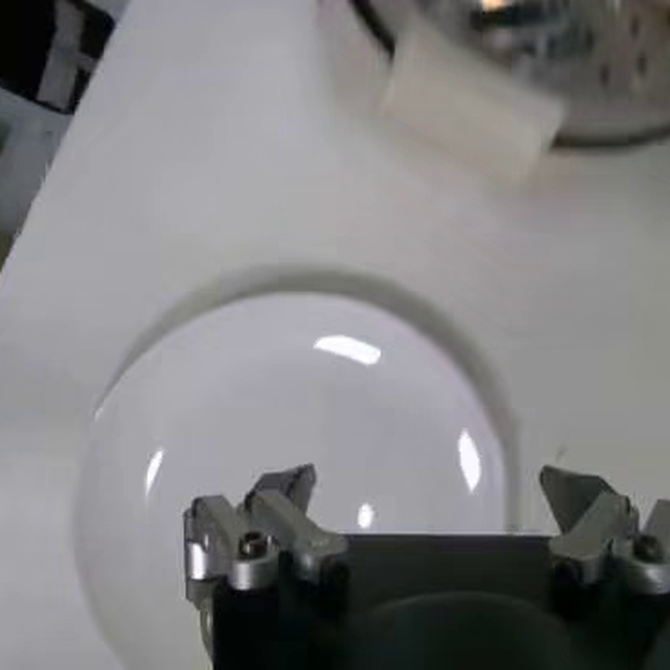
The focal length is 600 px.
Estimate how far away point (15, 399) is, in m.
0.428
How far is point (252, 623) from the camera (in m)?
0.133
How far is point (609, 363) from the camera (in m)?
0.497
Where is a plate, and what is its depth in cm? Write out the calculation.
Position in the image: (295, 379)
Edge pixels: (75, 548), (462, 373)
Size in pixels = √((462 − 75)² + (548 − 373)²) = 425 px
Real size ≈ 29.8 cm
Depth = focal length × real size / size in pixels = 600 × 29.8 / 425 = 42.1 cm
